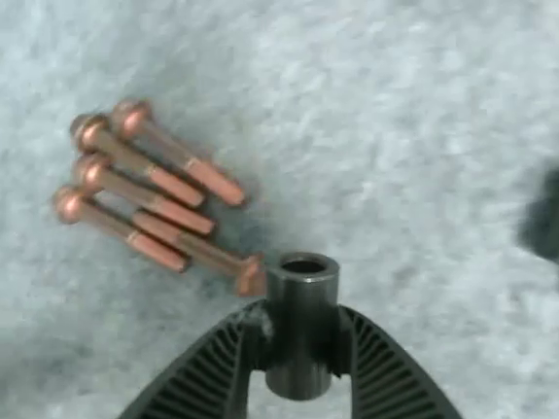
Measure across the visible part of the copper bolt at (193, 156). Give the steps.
Real size: about 6.8 cm
Opposite edges: (115, 107), (238, 184)
Apparent size = sqrt((238 - 115)^2 + (184 - 107)^2) = 145 px
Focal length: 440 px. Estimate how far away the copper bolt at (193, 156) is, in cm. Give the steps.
Distance = focal length * real size / apparent size = 440 * 6.8 / 145 = 20.6 cm
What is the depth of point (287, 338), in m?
0.110
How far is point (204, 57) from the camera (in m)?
0.208
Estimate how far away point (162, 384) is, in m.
0.089
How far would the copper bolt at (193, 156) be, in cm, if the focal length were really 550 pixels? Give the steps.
Distance = focal length * real size / apparent size = 550 * 6.8 / 145 = 25.8 cm
